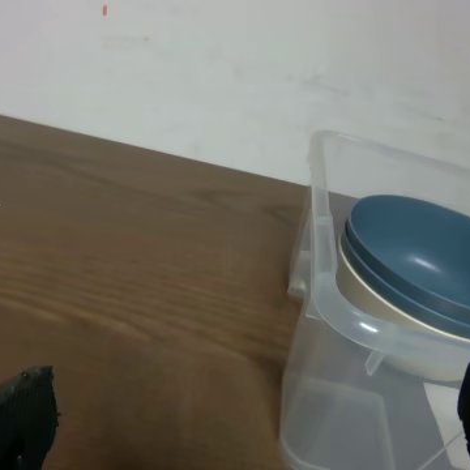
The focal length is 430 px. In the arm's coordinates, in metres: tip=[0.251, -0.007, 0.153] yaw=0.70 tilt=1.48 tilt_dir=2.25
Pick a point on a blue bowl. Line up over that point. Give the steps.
Blue bowl: at (449, 272)
Going straight down, the gripper lands: below the image
Gap right in the image ≈ 0.218 m
Gap up in the image ≈ 0.254 m
Image right, in the arm's axes = (cos(yaw), sin(yaw)) = (cos(0.70), sin(0.70)) = (0.765, 0.644)
Image up, in the arm's axes = (-sin(yaw), cos(yaw)) = (-0.644, 0.765)
Move = gap right × image right + gap up × image up = 0.218 × (0.765, 0.644) + 0.254 × (-0.644, 0.765) = (0.003, 0.335) m
Target = tip + move = (0.251, -0.007) + (0.003, 0.335) = (0.254, 0.328) m
Length of the move = √(0.003² + 0.335²) = 0.335 m
Lined up already (within 0.02 m)? 0.335 ≥ 0.02, so no
